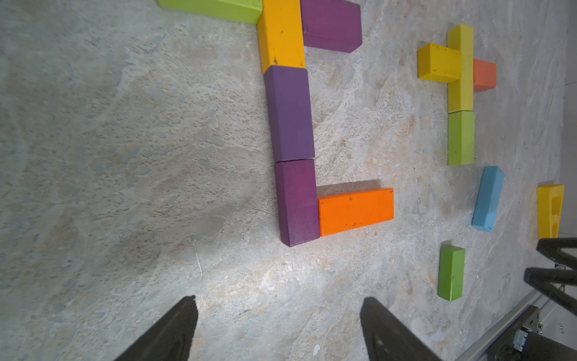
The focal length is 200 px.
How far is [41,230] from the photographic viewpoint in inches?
3.91

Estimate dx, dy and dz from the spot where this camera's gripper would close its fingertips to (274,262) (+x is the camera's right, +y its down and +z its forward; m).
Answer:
(-0.005, 0.002, 0.060)

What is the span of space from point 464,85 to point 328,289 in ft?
0.872

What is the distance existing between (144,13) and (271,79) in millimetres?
76

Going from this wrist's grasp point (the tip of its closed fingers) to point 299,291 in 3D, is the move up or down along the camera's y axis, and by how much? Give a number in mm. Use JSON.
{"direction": "down", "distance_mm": 28}

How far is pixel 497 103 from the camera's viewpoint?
0.301 meters

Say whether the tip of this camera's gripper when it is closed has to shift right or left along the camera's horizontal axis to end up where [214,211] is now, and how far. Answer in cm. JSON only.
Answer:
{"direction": "left", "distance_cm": 4.4}

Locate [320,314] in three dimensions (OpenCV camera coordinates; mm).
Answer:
(35, 102, 177)

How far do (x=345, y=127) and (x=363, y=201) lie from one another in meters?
0.063

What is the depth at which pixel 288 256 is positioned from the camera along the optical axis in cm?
16.0

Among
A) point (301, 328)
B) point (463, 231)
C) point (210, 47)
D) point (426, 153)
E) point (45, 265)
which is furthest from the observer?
point (463, 231)

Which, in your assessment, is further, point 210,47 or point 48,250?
point 210,47

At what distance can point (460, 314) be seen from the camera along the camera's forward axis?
28.9 cm

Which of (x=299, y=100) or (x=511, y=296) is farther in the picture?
(x=511, y=296)

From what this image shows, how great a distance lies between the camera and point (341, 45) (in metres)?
0.162

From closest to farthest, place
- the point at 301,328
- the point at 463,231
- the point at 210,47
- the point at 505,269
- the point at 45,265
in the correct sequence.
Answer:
the point at 45,265, the point at 210,47, the point at 301,328, the point at 463,231, the point at 505,269

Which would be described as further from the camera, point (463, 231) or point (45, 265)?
point (463, 231)

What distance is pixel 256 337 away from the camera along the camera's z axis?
0.152m

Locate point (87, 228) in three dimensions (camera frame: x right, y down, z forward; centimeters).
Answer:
(-10.2, 1.9, 10.7)

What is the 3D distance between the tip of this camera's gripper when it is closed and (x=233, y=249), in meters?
0.057

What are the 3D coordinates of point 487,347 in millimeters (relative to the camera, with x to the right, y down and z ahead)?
(336, 237, 325)

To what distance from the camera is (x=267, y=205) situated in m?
0.150

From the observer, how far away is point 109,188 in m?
0.110

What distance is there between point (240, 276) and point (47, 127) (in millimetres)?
130

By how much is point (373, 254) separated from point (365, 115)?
12.7cm

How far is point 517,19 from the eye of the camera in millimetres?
313

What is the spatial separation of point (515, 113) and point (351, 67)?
35.7 centimetres
